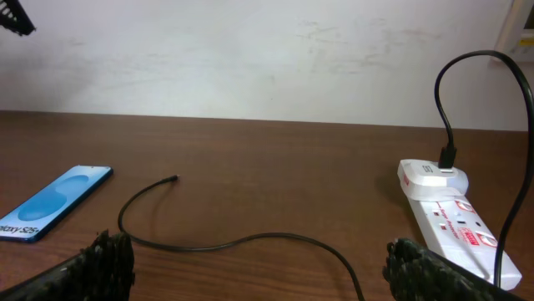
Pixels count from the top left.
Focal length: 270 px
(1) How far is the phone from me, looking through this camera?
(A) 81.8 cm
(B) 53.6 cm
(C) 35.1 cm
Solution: C
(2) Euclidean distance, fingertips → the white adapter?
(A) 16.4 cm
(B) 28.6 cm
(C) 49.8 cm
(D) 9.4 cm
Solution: B
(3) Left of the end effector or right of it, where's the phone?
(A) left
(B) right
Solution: A
